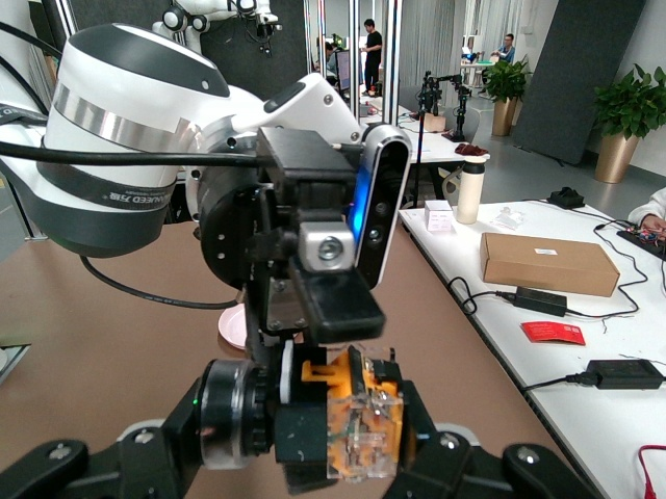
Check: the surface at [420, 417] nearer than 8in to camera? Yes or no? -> yes
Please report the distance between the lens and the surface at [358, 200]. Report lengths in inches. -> around 7.5in
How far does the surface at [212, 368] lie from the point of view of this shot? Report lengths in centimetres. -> around 13.2cm
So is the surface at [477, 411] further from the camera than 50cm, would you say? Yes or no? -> yes
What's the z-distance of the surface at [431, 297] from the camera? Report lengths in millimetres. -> around 954mm
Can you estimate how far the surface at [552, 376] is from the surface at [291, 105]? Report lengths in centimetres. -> around 73.1cm
